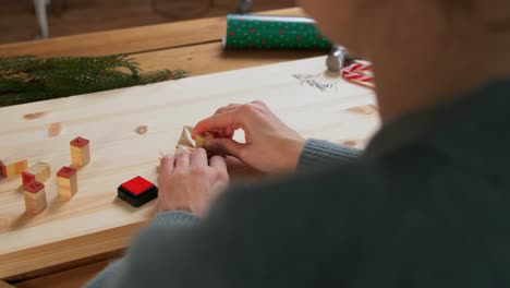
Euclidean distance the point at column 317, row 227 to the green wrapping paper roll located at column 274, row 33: 1.20 meters.
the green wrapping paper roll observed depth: 2.23 meters.
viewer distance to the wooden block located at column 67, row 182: 1.68 meters.
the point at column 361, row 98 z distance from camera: 2.00 meters.
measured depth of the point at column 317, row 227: 1.07 meters.
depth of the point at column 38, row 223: 1.64 meters.
